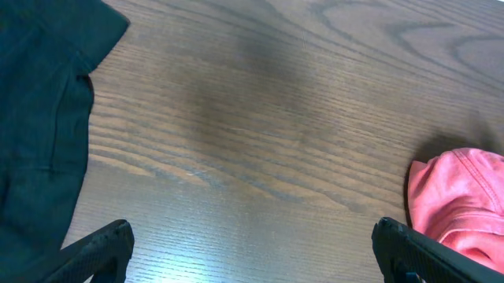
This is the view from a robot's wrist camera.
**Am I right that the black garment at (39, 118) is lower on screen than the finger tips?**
No.

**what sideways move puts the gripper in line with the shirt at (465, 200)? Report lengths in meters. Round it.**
From here, 0.23 m to the right.

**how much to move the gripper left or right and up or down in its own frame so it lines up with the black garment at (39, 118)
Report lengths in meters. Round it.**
Shift 0.22 m to the left and 0.02 m down.

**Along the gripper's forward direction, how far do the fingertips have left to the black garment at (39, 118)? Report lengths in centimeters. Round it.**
Looks like 17 cm.

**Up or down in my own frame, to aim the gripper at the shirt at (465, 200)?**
For pointing at the shirt at (465, 200), the required vertical shift in gripper coordinates is down.

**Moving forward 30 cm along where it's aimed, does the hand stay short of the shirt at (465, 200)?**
no

